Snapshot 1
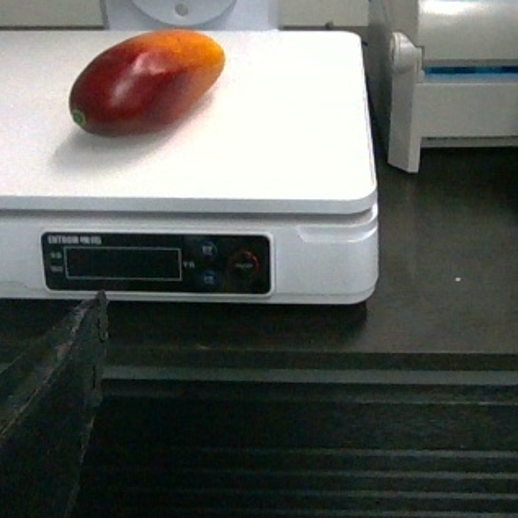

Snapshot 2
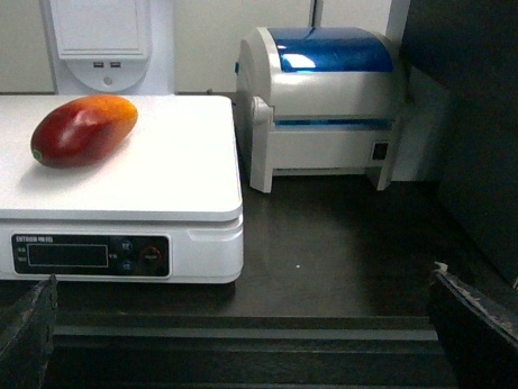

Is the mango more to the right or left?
Left.
